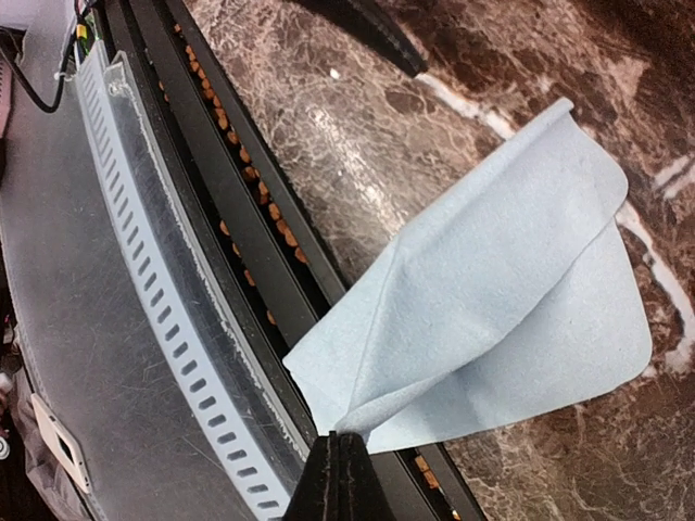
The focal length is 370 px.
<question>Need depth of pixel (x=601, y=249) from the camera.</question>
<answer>That's 9.5 cm.</answer>
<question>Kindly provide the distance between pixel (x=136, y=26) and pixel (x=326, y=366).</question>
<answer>26.0 cm or so.</answer>
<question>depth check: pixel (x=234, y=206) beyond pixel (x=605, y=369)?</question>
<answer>Yes.</answer>
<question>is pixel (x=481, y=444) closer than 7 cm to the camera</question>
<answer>No.</answer>
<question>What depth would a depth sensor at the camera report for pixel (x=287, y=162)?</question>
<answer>The depth is 14.8 cm.</answer>
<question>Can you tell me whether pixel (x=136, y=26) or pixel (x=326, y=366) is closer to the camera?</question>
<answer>I'd say pixel (x=326, y=366).</answer>
